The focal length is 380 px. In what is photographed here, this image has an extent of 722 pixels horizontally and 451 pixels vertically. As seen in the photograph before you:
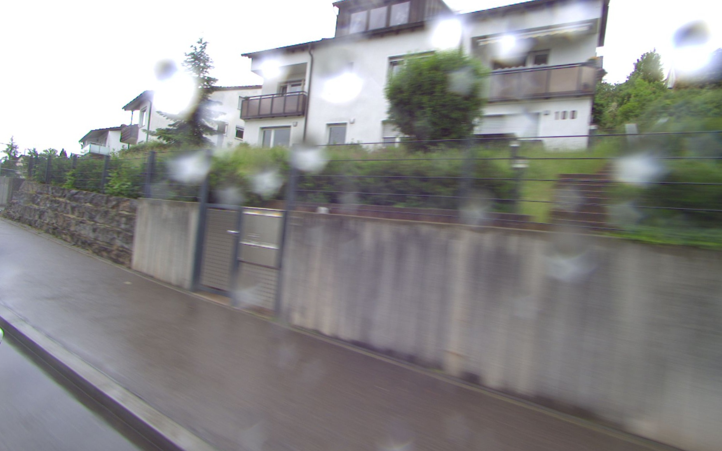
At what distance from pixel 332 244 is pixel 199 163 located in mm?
4191

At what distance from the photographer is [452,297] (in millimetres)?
4038

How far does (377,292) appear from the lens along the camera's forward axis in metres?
4.51

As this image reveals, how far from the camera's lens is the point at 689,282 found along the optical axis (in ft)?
9.88

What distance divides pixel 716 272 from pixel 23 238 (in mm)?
13171

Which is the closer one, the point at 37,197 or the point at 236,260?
the point at 236,260

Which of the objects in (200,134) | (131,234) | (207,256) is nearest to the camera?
(207,256)

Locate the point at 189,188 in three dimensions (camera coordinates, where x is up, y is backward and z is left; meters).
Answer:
(0.65, -7.10, 3.15)

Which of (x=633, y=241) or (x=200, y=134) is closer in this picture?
(x=633, y=241)

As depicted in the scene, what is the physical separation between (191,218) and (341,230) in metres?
3.19

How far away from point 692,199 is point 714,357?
1.22 meters

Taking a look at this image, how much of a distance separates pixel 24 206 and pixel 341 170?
508 inches

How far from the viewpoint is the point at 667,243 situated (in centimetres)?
311

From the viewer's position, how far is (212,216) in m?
6.39

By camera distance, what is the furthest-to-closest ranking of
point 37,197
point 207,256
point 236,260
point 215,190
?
1. point 37,197
2. point 215,190
3. point 207,256
4. point 236,260

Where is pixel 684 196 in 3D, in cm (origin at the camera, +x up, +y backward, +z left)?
(24, -326, -275)

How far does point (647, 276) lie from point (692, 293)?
1.00 ft

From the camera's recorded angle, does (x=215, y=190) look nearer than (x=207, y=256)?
No

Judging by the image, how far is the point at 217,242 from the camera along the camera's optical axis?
642 cm

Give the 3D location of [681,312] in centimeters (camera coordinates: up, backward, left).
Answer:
(-67, -304, -256)

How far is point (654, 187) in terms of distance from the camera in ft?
10.8

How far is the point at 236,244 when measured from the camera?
19.8 feet

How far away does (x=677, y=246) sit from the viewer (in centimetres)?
308
